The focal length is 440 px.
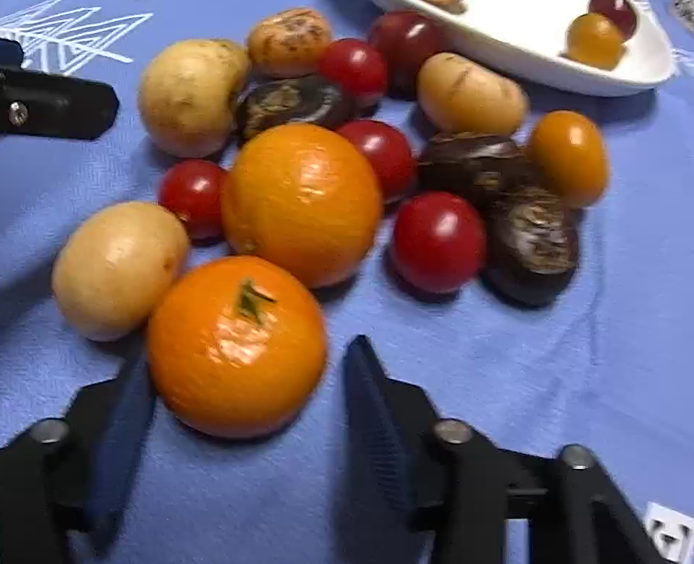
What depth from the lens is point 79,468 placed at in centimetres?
6.3

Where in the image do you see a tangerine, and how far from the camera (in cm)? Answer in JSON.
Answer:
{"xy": [238, 346], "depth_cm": 9.3}

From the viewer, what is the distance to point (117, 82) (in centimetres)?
18.8

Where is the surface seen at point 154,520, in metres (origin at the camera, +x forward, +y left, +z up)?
(0.098, 0.047, -0.066)

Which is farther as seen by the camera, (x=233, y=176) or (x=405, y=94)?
(x=405, y=94)

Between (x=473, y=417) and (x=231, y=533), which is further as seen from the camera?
(x=473, y=417)

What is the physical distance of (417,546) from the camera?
10.5 centimetres

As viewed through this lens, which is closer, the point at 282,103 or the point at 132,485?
the point at 132,485

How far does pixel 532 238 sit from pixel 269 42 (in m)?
0.135

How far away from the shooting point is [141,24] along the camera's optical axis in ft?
0.717

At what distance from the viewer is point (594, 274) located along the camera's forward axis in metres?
0.157

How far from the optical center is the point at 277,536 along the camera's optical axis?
0.335 ft

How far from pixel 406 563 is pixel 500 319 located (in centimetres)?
8.2

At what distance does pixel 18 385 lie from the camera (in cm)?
10.9

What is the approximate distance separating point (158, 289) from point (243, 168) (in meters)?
0.040

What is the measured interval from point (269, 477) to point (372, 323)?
5.6 cm

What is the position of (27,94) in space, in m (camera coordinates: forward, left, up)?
(0.081, 0.078, 0.046)

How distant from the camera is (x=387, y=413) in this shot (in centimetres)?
9.2
